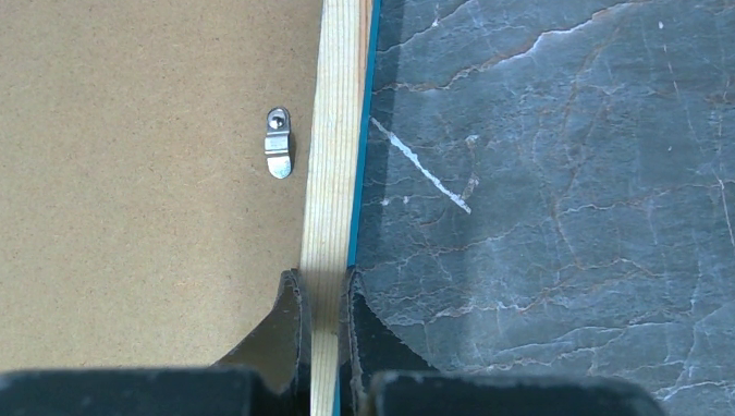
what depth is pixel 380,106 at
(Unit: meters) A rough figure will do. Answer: 0.16 m
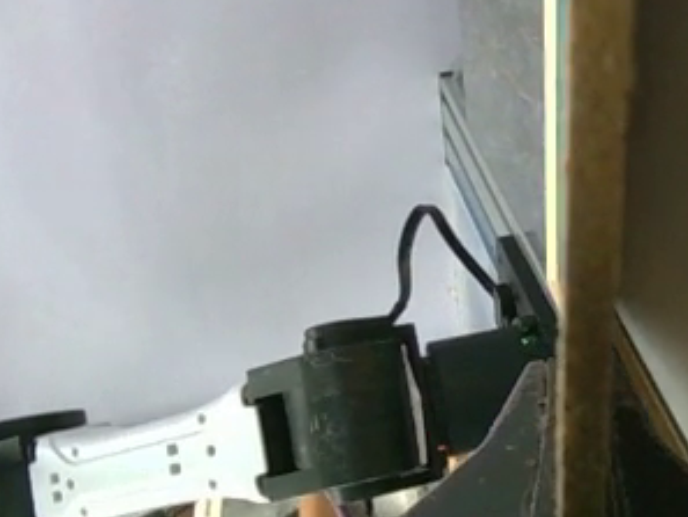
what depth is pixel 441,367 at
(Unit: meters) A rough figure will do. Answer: 0.52 m
